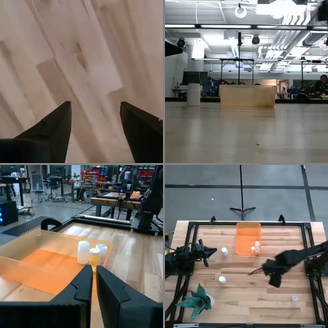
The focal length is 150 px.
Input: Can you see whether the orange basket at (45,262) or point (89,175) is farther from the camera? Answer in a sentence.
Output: Point (89,175) is farther.
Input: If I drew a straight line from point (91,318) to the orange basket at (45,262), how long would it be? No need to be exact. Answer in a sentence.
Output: It's about 222 mm.
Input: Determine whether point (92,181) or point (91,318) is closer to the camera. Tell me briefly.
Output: Closer: point (91,318)
